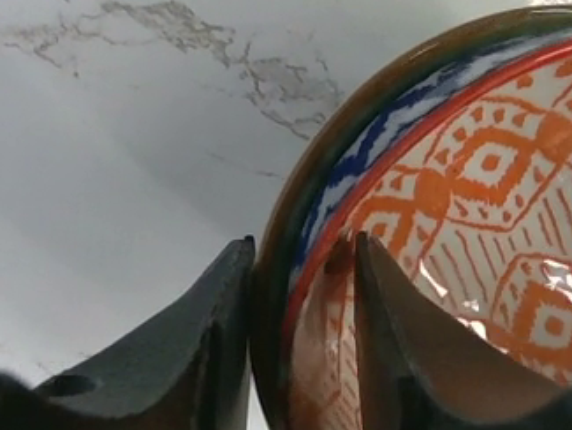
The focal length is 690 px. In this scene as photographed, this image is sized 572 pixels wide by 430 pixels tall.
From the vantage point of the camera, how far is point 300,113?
0.620 feet

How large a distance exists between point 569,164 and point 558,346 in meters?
0.047

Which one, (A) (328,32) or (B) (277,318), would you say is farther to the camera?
(A) (328,32)

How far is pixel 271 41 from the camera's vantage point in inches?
7.21

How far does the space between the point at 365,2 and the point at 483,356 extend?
0.404 ft

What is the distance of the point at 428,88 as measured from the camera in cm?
13.1

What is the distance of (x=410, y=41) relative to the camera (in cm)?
18.5

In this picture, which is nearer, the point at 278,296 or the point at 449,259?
the point at 278,296

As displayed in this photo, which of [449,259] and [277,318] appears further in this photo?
[449,259]

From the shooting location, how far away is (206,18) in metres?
0.180

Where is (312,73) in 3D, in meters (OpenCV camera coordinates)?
(0.007, -0.039, 0.186)

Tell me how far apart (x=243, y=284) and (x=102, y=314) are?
94 mm

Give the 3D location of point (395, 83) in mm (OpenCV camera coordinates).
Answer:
(22, -26, 137)

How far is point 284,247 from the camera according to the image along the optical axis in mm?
136

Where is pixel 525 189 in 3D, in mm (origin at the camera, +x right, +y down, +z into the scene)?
(62, -7, 175)

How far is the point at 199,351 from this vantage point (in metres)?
0.088

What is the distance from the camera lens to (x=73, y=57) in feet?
0.595

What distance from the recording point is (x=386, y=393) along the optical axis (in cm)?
8.6

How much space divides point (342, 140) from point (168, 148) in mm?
69

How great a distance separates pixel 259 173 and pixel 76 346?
7.3 cm

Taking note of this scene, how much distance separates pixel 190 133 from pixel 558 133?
96 millimetres
